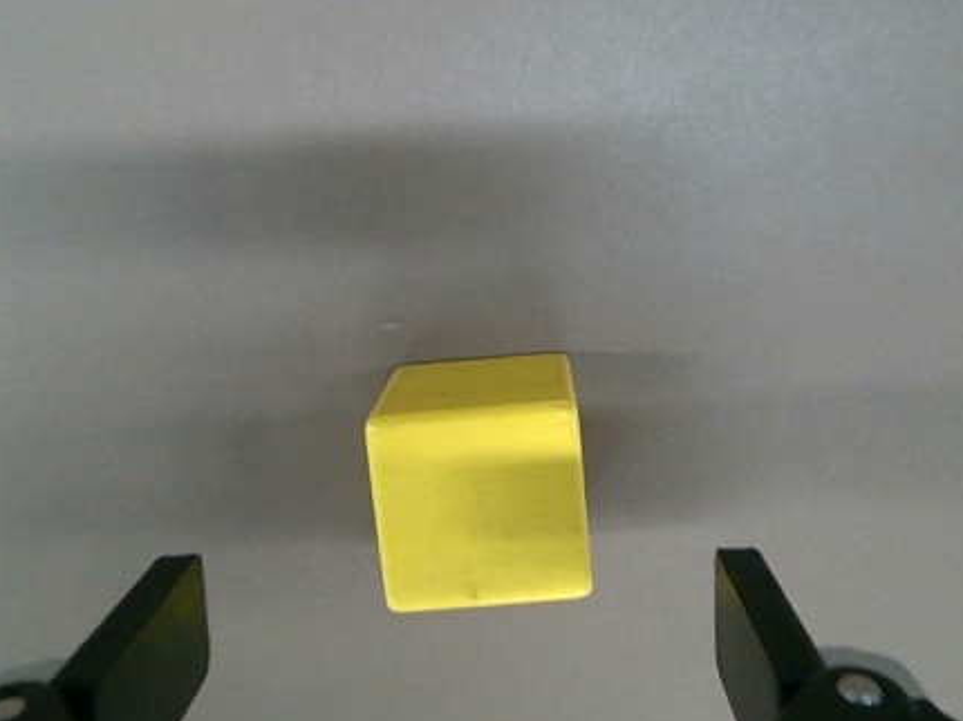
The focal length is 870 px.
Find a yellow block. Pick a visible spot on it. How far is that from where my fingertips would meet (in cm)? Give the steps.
Where the fingertips would meet: pixel (461, 567), depth ≈ 16.4 cm
Yellow block: pixel (475, 439), depth ≈ 20.6 cm
Forward = object depth - fingertip depth = 20.6 - 16.4 = 4.2 cm
Right of the fingertips ≈ 0.1 cm
Down from the fingertips ≈ -1.5 cm
Distance = √(forward² + right² + down²) = √(4.2² + 0.1² + (-1.5)²) = 4.5 cm
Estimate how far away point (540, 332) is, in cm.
24.9
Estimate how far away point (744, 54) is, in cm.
23.7
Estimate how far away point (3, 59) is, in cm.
24.0
